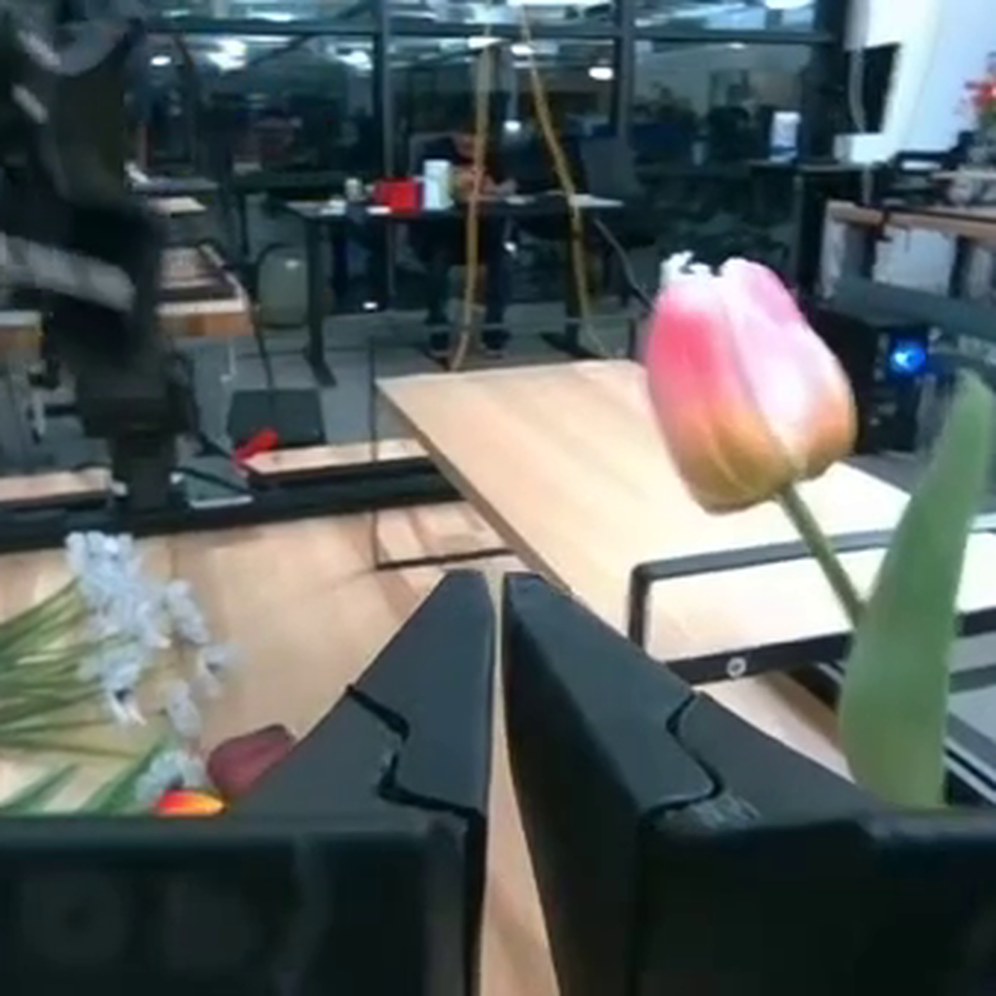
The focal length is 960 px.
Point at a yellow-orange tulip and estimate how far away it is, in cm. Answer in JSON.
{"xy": [755, 402], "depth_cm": 18.1}
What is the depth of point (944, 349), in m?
3.38
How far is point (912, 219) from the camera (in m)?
3.41
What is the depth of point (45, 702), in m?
0.55
